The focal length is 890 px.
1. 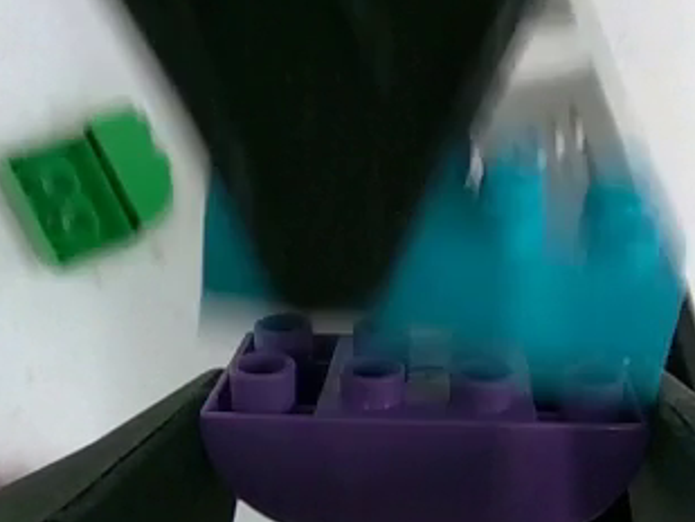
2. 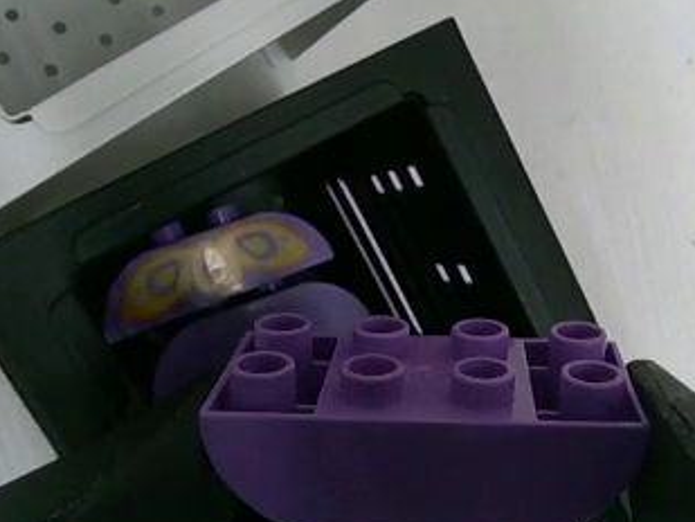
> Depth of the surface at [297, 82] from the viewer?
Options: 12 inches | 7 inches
12 inches
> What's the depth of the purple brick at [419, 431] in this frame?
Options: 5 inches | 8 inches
5 inches
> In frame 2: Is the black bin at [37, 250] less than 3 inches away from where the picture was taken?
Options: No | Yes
No
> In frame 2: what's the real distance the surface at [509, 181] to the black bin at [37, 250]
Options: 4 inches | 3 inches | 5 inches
4 inches
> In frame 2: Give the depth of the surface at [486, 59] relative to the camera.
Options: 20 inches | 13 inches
13 inches
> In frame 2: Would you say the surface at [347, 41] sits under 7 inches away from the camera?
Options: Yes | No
No
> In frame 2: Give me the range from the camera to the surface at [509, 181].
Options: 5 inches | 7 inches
7 inches
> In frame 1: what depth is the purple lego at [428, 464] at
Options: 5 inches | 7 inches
5 inches
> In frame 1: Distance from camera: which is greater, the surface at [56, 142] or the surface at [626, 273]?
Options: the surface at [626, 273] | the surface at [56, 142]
the surface at [56, 142]
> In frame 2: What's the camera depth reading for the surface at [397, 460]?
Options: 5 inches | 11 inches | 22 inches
5 inches
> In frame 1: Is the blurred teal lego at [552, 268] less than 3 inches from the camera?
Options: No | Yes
No
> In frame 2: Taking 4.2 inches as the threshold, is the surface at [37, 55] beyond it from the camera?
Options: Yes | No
Yes
